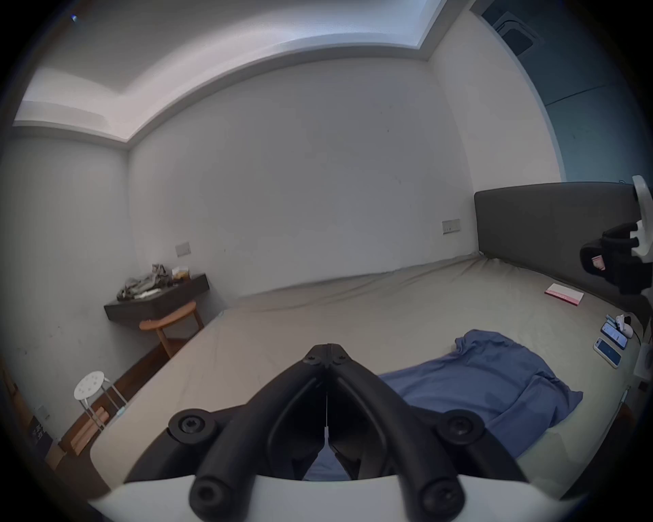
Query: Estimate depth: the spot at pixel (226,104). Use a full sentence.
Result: The depth at the spot at pixel (226,104) is 110cm.
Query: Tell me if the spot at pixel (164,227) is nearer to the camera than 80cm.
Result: No
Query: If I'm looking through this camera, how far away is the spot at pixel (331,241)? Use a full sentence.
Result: The camera sees the spot at pixel (331,241) at a depth of 134cm.
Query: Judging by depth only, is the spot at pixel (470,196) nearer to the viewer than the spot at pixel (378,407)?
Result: No
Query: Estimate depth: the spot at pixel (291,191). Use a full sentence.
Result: The spot at pixel (291,191) appears at a camera distance of 127cm.
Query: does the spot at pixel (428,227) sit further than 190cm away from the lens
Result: No
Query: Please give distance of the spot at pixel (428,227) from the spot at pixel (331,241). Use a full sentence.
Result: The Euclidean distance from the spot at pixel (428,227) to the spot at pixel (331,241) measures 73cm.
